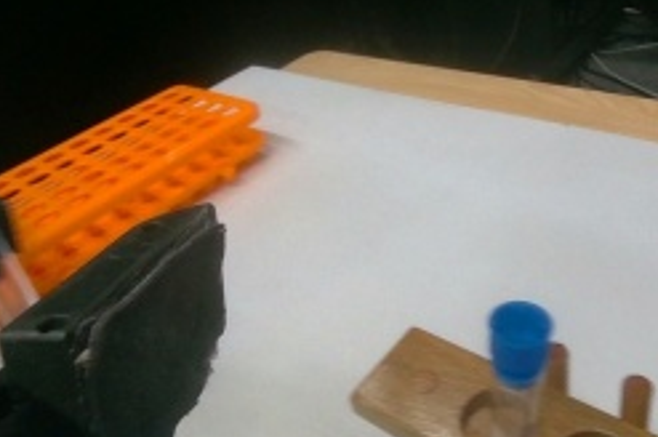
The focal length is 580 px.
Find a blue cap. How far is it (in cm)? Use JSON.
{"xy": [520, 318], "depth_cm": 14.8}
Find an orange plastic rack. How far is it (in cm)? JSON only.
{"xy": [150, 158], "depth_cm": 42.4}
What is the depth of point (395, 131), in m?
0.493
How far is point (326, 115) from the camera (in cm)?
54.0
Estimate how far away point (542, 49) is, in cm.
162.5
